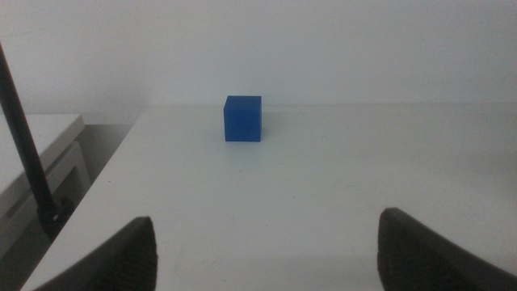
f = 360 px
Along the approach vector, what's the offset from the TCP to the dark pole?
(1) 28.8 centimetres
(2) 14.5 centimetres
1
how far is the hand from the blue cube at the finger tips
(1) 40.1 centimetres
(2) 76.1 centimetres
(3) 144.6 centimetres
1
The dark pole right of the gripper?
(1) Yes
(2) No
2
